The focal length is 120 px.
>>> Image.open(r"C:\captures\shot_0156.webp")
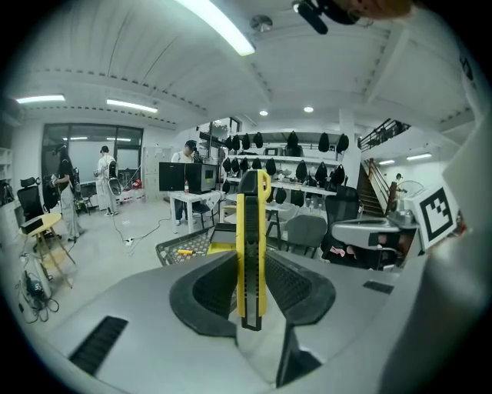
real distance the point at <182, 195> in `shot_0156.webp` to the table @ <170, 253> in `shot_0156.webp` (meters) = 1.17
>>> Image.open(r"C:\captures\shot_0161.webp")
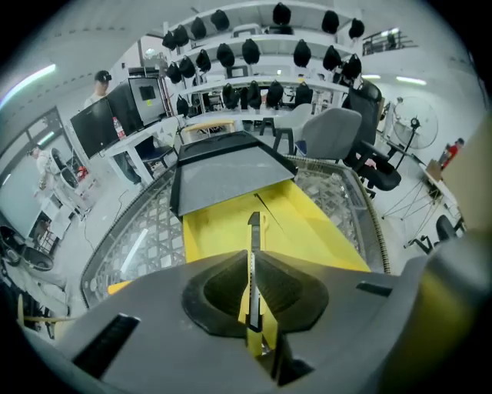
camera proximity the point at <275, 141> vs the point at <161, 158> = point at <275, 141>
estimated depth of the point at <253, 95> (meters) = 0.88
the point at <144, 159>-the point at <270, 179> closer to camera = point at <270, 179>
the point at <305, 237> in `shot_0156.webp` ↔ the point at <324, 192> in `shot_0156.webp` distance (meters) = 0.69
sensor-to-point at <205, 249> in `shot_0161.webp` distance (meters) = 0.17
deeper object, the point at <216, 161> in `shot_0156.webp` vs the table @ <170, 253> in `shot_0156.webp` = point at <216, 161> in `shot_0156.webp`
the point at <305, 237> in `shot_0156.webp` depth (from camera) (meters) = 1.17
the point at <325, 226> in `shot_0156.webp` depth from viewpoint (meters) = 1.05
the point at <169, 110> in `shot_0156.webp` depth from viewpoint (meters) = 2.55
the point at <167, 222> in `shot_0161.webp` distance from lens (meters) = 0.23
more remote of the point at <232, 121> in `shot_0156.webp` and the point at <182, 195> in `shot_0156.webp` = point at <232, 121> in `shot_0156.webp`
